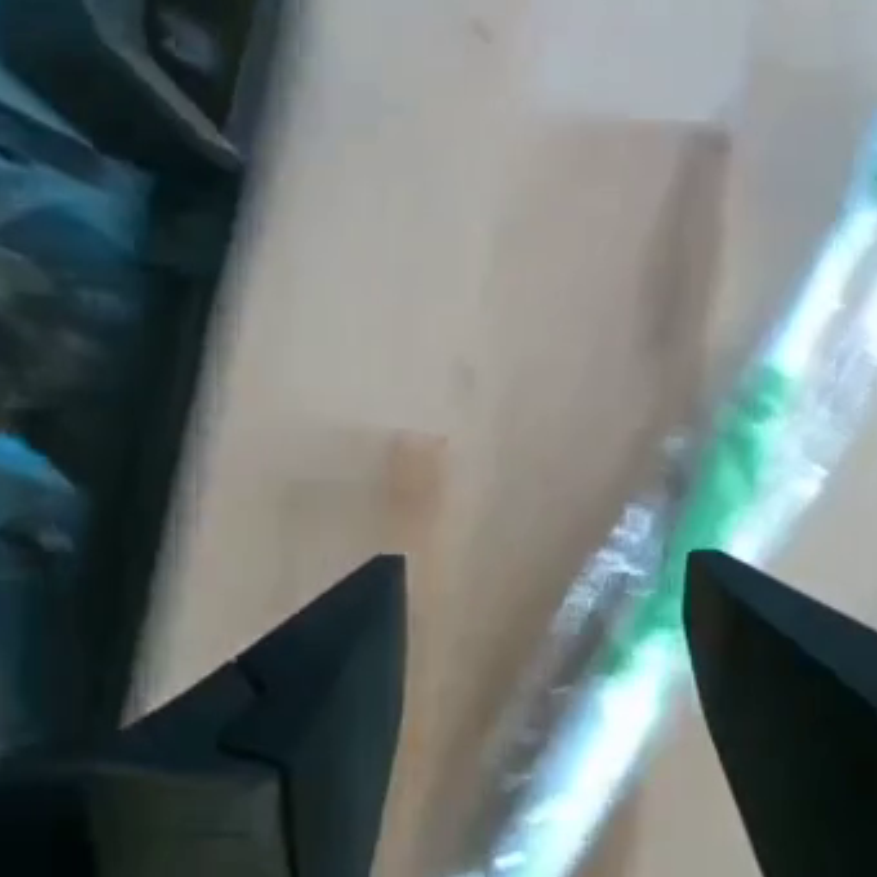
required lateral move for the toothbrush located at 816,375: Right
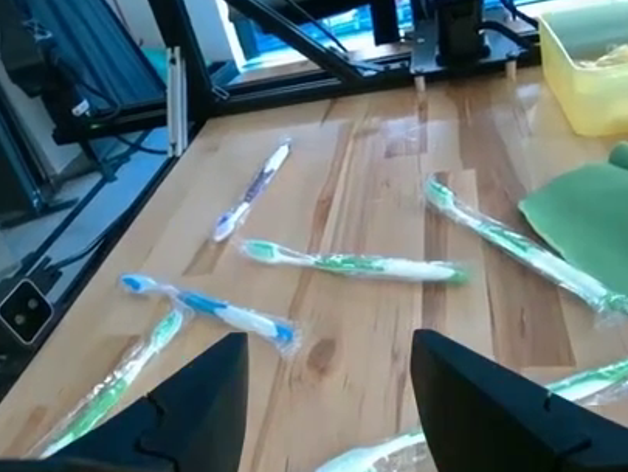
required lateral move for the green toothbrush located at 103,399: Left
